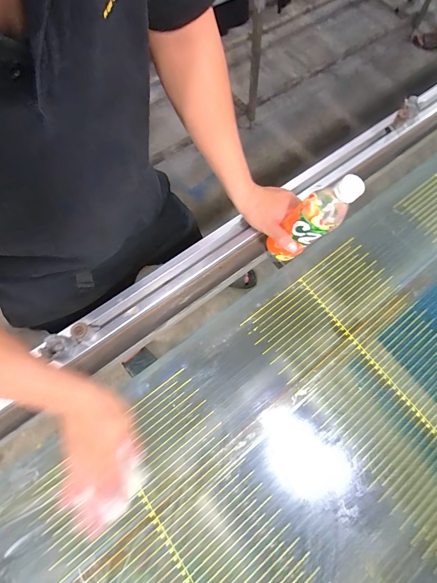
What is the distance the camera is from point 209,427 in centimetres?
48.7

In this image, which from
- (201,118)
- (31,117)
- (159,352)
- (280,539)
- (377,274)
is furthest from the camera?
(159,352)

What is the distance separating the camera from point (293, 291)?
544mm

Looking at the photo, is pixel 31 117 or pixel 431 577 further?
pixel 431 577

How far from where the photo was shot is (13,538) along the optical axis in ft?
1.506

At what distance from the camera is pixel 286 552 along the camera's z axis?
435 millimetres

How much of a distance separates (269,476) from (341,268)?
1.188ft

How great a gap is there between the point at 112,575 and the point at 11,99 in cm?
54.8

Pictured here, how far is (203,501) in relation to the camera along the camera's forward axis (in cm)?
46.3

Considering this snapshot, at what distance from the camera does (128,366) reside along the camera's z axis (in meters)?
1.232

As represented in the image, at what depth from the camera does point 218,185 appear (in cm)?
157.4

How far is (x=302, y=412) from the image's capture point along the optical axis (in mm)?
486

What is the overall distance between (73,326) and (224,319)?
23.8 cm

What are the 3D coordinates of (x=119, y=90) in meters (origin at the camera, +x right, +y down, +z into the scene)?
(-0.093, -0.191, 0.282)

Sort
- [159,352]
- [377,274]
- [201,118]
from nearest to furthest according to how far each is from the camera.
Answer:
[201,118] < [377,274] < [159,352]

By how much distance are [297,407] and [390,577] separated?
0.231 meters

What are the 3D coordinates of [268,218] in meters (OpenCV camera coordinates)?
(0.082, -0.119, 0.481)

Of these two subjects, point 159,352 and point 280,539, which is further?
point 159,352

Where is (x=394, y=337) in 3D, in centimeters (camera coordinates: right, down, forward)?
(31.7, 8.1, 53.5)

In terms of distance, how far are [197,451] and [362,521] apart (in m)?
0.248

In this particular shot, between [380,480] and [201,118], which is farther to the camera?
[380,480]

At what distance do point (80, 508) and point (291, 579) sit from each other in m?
0.296

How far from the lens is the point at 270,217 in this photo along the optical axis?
483mm
